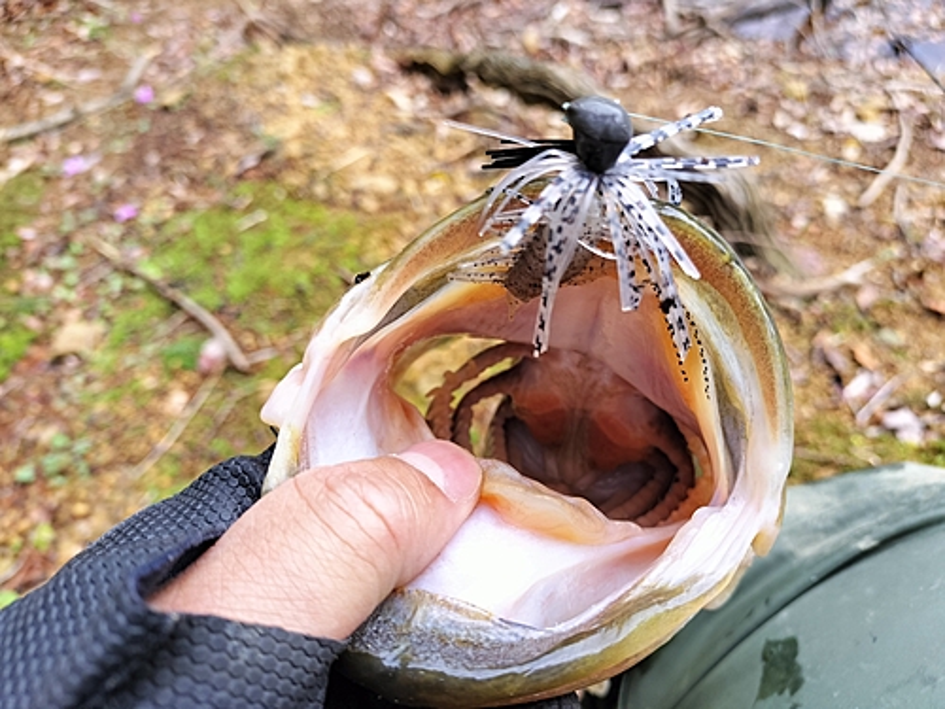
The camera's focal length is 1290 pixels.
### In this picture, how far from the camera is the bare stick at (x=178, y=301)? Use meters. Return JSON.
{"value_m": 1.015}

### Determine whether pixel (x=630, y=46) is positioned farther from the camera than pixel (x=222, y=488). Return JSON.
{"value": true}

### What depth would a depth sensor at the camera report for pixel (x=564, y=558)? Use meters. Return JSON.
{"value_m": 0.462}

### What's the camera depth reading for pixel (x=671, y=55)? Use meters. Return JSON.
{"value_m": 1.367}

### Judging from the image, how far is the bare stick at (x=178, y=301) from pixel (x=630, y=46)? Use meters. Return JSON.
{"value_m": 0.623}

